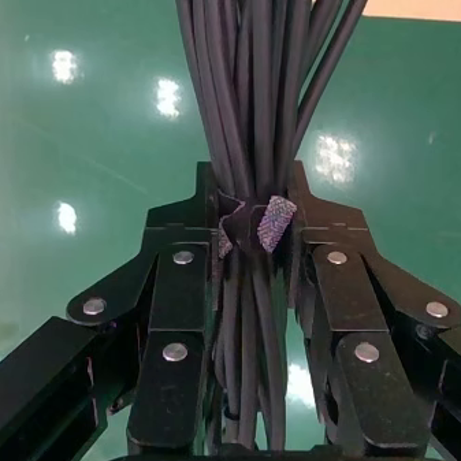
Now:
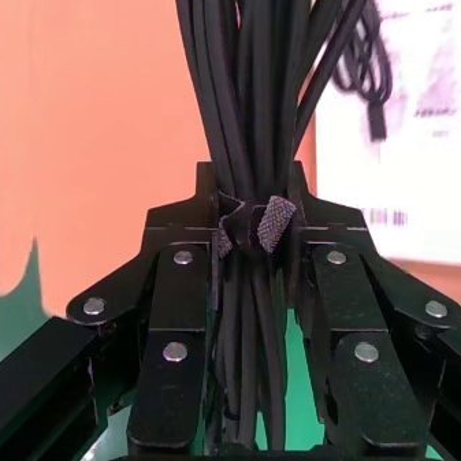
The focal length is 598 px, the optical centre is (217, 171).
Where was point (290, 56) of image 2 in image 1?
moved
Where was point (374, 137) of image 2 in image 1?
out of view
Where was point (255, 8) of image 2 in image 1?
moved
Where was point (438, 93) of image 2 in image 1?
out of view
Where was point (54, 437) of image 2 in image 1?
on the gripper
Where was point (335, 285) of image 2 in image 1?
on the gripper
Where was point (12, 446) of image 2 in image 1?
on the gripper
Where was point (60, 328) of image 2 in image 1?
on the gripper
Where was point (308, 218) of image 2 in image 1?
on the gripper
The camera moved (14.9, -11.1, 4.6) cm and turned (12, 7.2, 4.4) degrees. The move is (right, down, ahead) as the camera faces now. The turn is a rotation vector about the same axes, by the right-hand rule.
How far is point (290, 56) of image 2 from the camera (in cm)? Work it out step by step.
Match in image 1: it moved, so can't triangulate
Depth ≈ 14.0 cm
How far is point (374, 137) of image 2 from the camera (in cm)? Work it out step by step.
Match in image 1: out of view, so can't triangulate
Depth ≈ 30.2 cm
